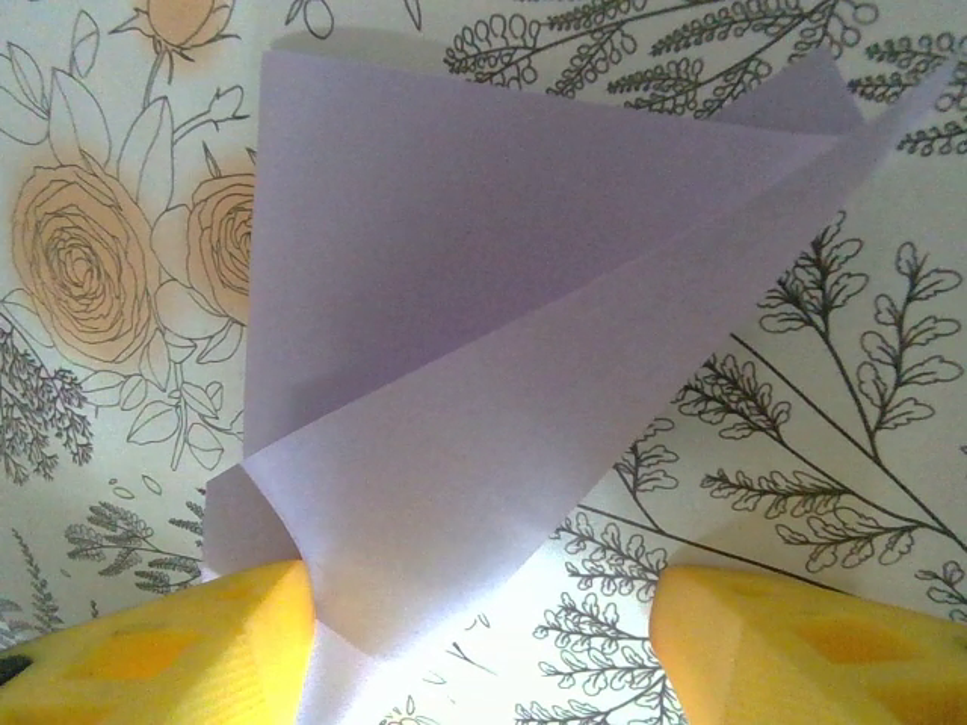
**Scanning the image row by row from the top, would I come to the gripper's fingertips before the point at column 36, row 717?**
Yes.

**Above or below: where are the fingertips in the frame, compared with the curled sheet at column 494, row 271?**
Below.

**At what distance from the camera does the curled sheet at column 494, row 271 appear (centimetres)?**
8.1 cm.

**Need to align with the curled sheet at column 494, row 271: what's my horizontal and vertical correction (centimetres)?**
Left 0.0 cm / up 4.9 cm.

